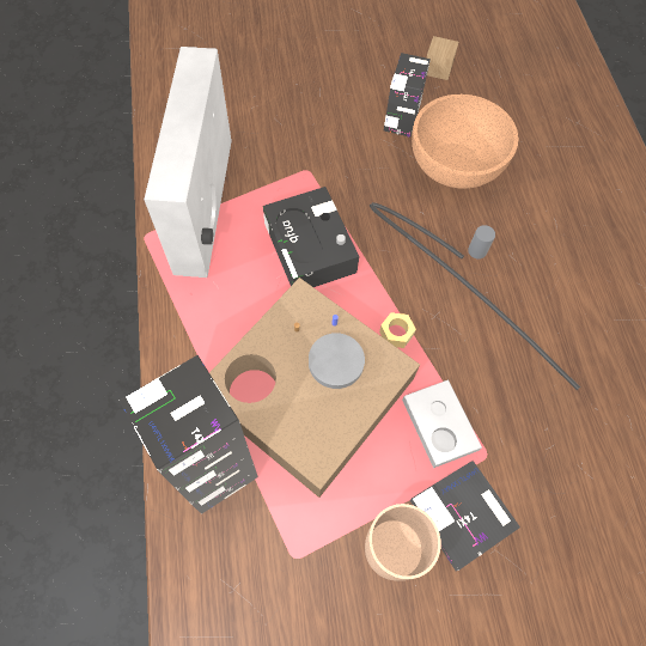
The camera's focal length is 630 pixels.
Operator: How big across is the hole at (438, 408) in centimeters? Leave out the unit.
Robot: 1.6
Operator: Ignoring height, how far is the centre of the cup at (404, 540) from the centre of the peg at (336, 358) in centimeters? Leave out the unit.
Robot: 17.8
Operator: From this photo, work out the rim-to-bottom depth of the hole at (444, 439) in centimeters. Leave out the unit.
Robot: 0.9
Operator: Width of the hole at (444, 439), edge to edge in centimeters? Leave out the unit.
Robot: 2.5
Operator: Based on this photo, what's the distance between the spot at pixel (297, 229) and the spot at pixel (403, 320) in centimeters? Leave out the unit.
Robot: 15.6
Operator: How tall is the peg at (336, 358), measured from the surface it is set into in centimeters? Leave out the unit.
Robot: 1.0
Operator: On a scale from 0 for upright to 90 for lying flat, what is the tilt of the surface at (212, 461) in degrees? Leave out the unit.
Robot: 0
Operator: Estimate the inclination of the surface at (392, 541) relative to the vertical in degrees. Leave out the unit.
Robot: 90
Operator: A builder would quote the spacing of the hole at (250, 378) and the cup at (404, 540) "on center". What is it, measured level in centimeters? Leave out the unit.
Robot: 20.5
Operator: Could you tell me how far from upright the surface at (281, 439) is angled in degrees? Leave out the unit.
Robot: 90
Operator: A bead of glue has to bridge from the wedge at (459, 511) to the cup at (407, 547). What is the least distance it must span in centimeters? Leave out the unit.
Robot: 0.9
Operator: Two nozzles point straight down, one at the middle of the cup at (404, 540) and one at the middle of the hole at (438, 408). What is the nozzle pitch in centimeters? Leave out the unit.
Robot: 14.1
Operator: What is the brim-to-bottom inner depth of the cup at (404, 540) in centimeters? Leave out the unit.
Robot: 6.8
